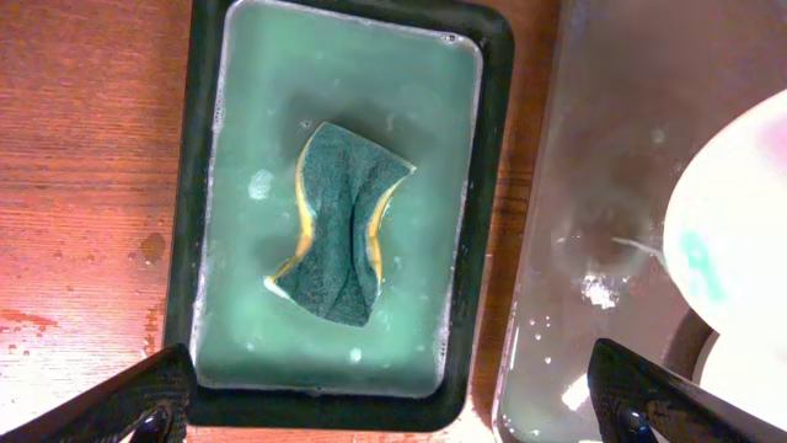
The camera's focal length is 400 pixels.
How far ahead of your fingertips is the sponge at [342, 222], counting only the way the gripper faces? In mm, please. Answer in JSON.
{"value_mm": 160}
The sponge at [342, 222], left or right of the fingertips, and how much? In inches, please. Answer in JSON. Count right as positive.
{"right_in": -1.3}
